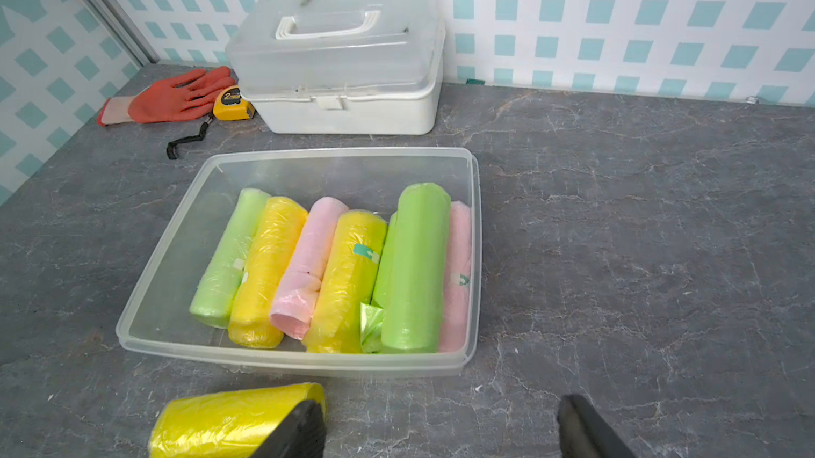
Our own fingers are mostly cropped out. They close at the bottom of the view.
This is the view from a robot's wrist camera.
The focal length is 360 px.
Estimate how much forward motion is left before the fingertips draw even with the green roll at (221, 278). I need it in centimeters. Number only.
23.8
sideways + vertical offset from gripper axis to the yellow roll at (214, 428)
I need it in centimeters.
left by 18.3 / down by 18.2
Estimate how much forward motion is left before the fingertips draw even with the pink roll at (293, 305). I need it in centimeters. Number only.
20.0
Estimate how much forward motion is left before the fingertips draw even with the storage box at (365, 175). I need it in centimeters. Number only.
32.2
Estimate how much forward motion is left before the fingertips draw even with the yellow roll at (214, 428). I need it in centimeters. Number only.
12.9
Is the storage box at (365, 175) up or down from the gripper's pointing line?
down
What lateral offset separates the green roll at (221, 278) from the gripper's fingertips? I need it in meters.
left by 0.220
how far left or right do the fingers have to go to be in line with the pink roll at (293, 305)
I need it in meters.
left by 0.135
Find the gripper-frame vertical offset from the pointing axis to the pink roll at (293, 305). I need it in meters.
down by 0.122
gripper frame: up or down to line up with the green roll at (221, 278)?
down
